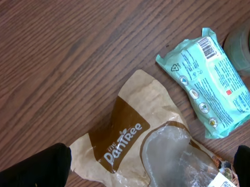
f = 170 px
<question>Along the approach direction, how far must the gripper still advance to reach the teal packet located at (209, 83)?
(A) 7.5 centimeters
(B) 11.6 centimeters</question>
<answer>(B)</answer>
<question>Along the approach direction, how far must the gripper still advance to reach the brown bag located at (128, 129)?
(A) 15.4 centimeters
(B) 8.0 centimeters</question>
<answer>(B)</answer>
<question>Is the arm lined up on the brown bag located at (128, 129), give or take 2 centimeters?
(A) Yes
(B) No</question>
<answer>(B)</answer>
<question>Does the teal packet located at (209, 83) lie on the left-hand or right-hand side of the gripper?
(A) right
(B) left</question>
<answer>(A)</answer>
